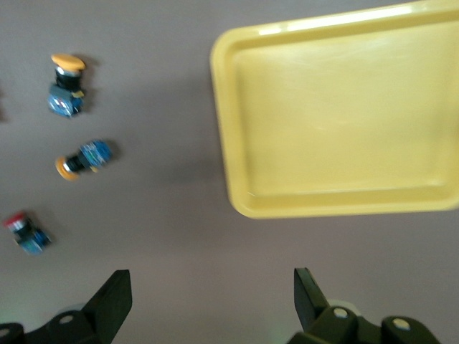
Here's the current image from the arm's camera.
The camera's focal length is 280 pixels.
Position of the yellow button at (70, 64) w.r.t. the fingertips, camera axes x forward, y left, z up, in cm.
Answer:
(20.7, 20.6, 20.7)
